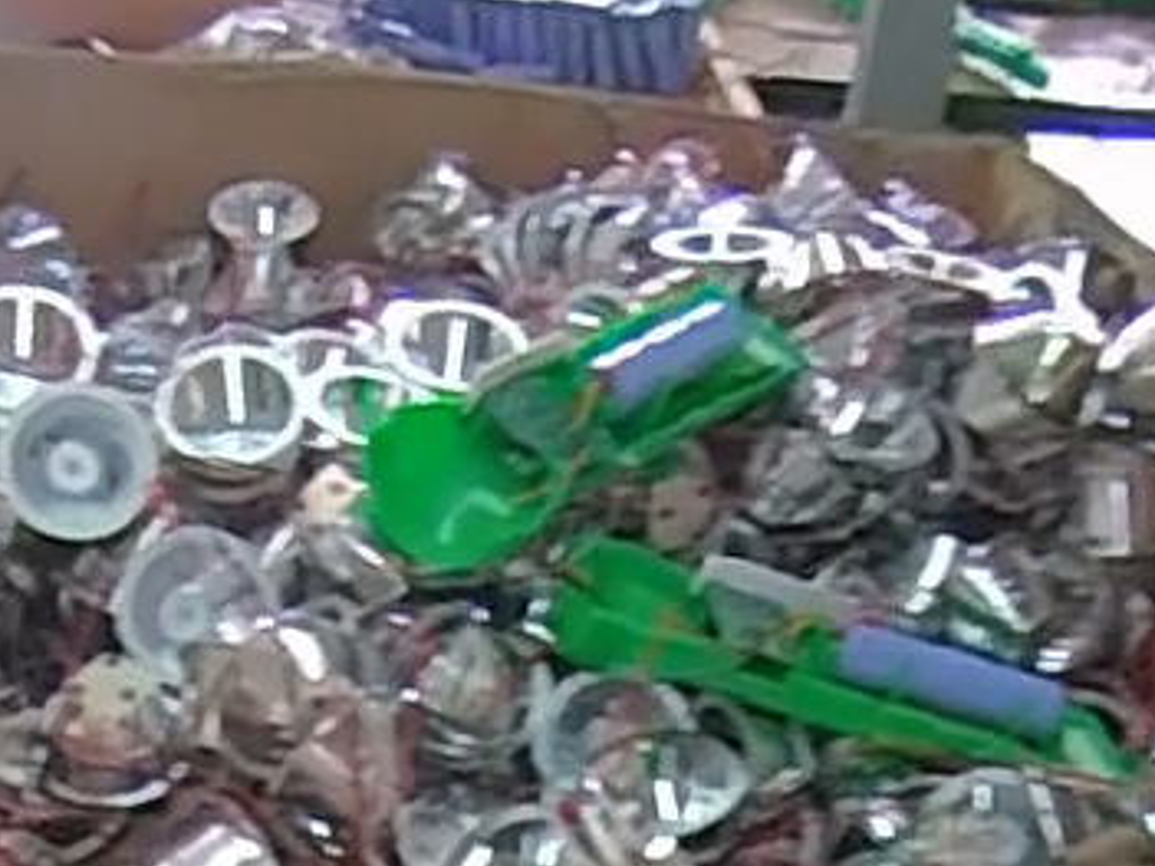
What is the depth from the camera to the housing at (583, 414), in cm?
58.5
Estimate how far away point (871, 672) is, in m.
0.548
